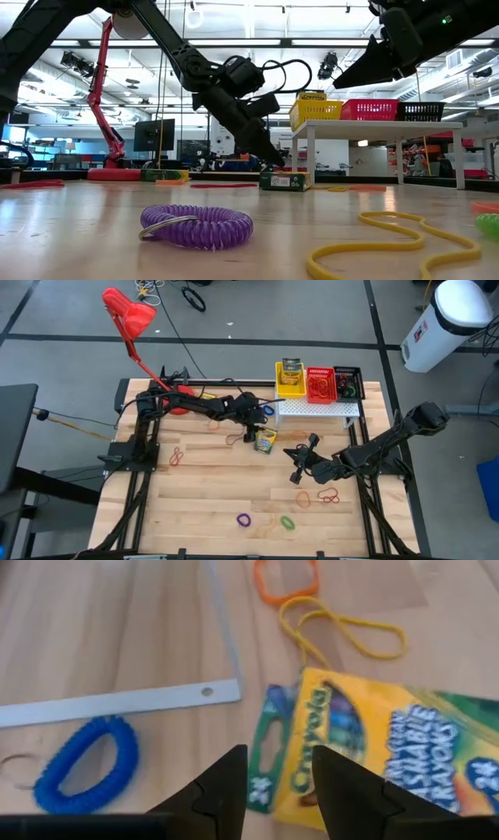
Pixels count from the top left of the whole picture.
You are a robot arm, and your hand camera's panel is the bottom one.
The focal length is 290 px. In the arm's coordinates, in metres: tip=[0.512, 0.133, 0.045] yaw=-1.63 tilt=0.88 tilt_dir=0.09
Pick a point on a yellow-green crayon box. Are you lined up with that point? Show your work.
Yellow-green crayon box: at (395, 757)
Where the gripper would land, going straight down: (285, 772)
Gap right in the image ≈ 0.049 m
Gap up in the image ≈ 0.007 m
Image right, in the arm's axes = (cos(yaw), sin(yaw)) = (cos(-1.63), sin(-1.63)) = (-0.059, -0.998)
Image up, in the arm's axes = (-sin(yaw), cos(yaw)) = (0.998, -0.059)
Move = gap right · image right + gap up · image up = 0.049 · (-0.059, -0.998) + 0.007 · (0.998, -0.059) = (0.004, -0.049) m
New position = tip + move = (0.512, 0.133) + (0.004, -0.049) = (0.516, 0.084) m
Distance to move = √(0.004² + (-0.049)²) = 0.049 m
Lined up (within 0.02 m)? 0.049 ≥ 0.02, so no
